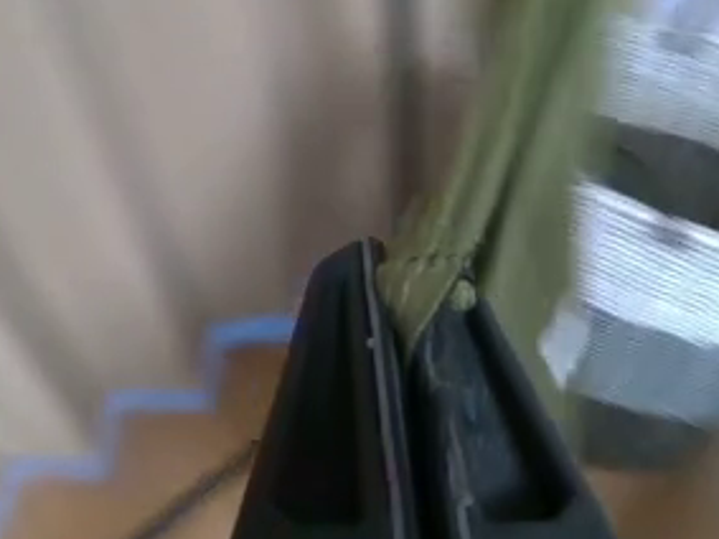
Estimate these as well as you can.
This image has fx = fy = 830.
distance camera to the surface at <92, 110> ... 32.6 in
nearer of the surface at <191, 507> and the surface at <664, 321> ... the surface at <664, 321>
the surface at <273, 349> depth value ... 48.9 in
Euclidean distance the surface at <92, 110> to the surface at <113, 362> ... 15.5 in
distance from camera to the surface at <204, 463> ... 43.8 in
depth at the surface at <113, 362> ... 43.0 in
